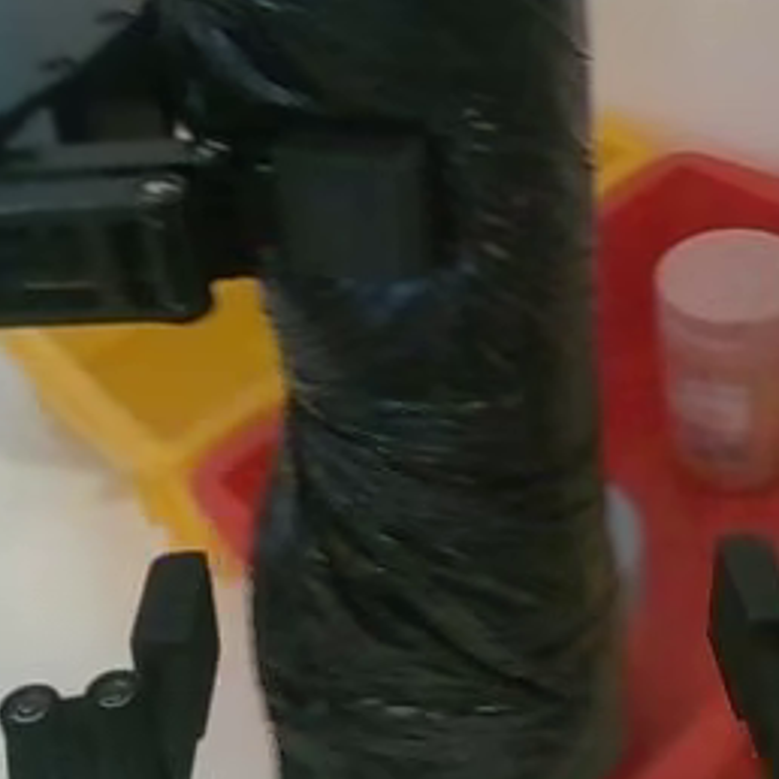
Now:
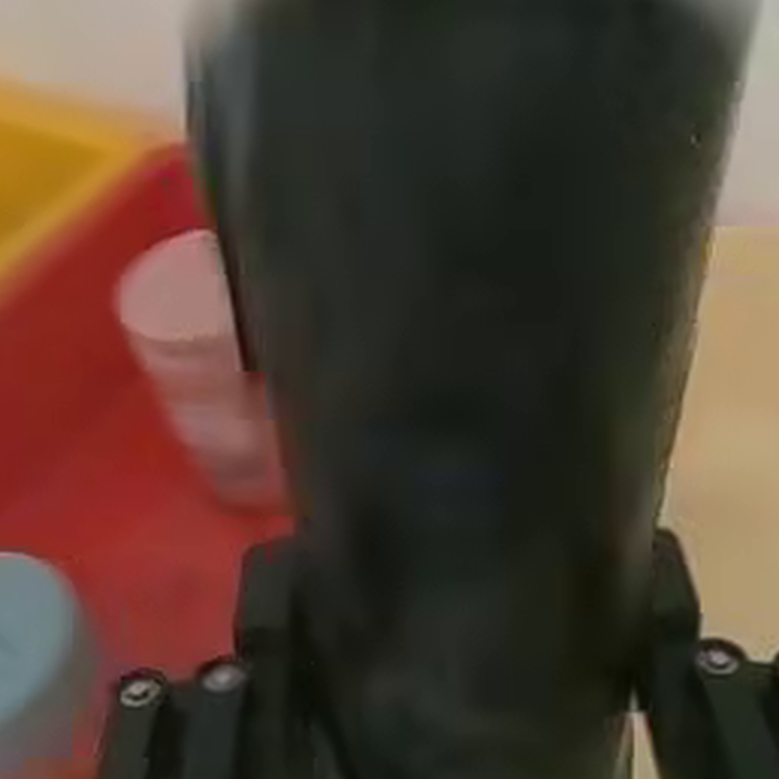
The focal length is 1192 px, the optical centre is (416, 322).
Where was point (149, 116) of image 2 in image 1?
[652, 124]
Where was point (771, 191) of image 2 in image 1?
out of view
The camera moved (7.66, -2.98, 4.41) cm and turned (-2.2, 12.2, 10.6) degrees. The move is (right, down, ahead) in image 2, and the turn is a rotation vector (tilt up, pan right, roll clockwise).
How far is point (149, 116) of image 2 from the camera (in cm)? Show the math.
In image 1: (652, 124)
Lens distortion: small
With the camera's turn undone = (652, 124) rotated by (2.2, -12.2, -10.6) degrees = (353, 64)
Shift in x = 353 - 149 = 204 px
Pixels from centre = 353 - 416 = -63 px
Depth = (focal length * move right - pixels from centre * move ahead) / shift = (1192 * 7.66 - (-63) * 4.41) / 204 = (9130.72 - (-277.83)) / 204 = 9408.55 / 204 = 46.1 cm
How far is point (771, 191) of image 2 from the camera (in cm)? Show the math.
In image 1: out of view, so can't triangulate
Depth: about 34.4 cm
